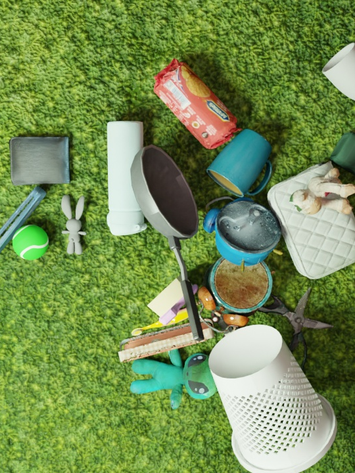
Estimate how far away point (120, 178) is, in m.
1.070
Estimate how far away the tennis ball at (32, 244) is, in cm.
111.8
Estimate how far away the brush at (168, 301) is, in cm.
105.0
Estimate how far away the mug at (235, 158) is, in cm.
109.7
